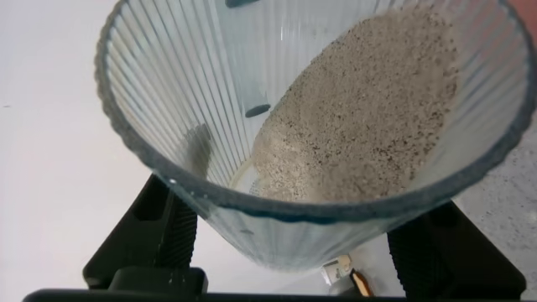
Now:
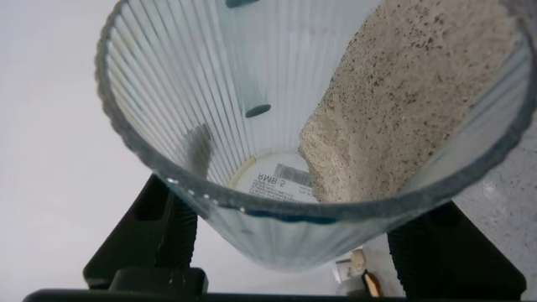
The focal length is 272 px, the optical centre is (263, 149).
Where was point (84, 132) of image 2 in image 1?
[52, 180]
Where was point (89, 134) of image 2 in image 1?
[57, 181]
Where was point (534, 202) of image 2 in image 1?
[483, 203]
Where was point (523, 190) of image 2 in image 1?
[474, 193]
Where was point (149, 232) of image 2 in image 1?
on the gripper
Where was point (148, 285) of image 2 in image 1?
on the gripper
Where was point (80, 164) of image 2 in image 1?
[51, 212]
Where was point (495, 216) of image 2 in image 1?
hidden
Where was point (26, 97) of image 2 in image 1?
out of view
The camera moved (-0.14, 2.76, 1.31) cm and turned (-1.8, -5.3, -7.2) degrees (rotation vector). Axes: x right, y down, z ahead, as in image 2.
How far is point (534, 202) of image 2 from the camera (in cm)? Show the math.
Same point in image 1: (483, 203)
Lens distortion: small
With the camera's turn undone = (483, 203) rotated by (1.8, 5.3, 7.2) degrees = (517, 229)
Parallax in y = 229 - 202 = 27 px
Pixels from centre = 229 - 149 = 80 px
Depth = (focal length * move down - pixels from centre * move ahead) / parallax = (272 * 2.76 - 80 * 1.31) / 27 = (750.72 - 104.8) / 27 = 645.92 / 27 = 23.9 cm
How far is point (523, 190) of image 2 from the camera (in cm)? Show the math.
Same point in image 1: (474, 193)
Lens distortion: small
With the camera's turn undone = (474, 193) rotated by (1.8, 5.3, 7.2) degrees = (508, 217)
Parallax in y = 217 - 190 = 27 px
Pixels from centre = 217 - 149 = 68 px
Depth = (focal length * move down - pixels from centre * move ahead) / parallax = (272 * 2.76 - 68 * 1.31) / 27 = (750.72 - 89.08) / 27 = 661.64 / 27 = 24.5 cm
